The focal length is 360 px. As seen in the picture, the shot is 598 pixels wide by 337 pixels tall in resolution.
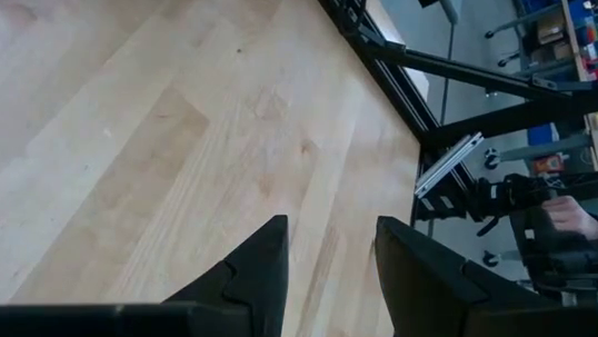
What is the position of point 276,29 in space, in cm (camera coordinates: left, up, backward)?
(2.7, 16.6, -42.8)

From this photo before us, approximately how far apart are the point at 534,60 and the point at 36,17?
19.790 ft

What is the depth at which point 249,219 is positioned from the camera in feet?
1.13

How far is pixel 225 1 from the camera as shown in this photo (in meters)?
0.37

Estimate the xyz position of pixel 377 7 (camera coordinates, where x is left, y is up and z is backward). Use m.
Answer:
(-0.141, 0.290, -0.643)

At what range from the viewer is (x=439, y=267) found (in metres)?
0.07

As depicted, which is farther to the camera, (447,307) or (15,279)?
(15,279)

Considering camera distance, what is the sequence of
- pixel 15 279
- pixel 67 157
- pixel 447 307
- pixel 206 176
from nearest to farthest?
pixel 447 307
pixel 15 279
pixel 67 157
pixel 206 176

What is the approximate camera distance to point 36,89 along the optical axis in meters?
0.23

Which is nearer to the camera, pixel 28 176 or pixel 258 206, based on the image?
pixel 28 176

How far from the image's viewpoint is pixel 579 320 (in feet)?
0.12

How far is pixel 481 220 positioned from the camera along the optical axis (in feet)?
2.90

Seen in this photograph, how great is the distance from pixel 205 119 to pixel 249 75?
82 millimetres

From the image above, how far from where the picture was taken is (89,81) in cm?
25.9

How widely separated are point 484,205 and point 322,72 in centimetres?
52.2

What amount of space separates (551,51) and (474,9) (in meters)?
1.19

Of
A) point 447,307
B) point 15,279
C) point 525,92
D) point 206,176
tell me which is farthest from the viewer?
point 525,92

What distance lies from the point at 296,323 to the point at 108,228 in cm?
20.7

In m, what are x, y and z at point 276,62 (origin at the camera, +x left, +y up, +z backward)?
(0.027, 0.123, -0.416)

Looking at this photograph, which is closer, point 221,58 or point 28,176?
point 28,176

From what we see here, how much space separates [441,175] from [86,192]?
0.55m

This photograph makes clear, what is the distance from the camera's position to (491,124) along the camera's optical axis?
60.0 cm

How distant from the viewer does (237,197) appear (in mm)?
339
